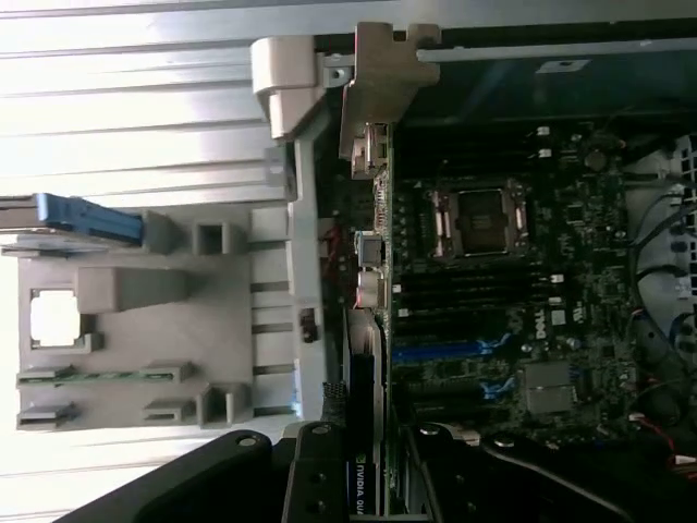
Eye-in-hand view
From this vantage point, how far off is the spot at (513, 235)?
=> Approximately 39.6 cm.
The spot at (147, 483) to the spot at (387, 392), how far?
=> Approximately 7.3 cm.
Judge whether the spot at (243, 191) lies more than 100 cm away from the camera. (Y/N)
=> N.
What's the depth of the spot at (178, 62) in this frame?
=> Approximately 41.7 cm.
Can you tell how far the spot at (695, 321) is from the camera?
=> Approximately 40.2 cm.
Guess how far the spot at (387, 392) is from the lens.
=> Approximately 13.4 cm.
